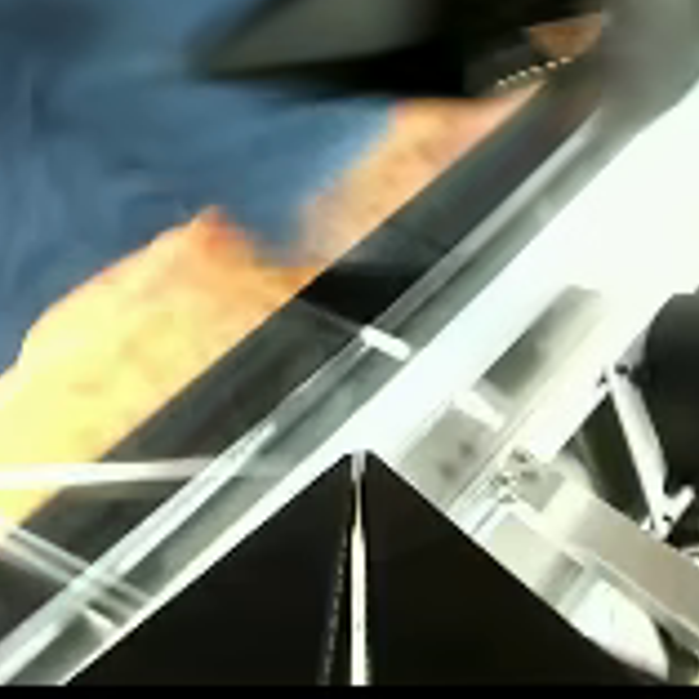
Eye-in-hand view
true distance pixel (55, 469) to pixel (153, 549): 0.07 metres
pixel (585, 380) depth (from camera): 0.68 metres
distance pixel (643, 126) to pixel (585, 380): 0.19 metres
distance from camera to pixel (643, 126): 0.73 metres
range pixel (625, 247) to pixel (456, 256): 0.17 metres
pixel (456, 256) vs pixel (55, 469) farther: pixel (456, 256)
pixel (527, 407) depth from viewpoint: 0.66 metres
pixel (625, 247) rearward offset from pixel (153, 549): 0.23 metres
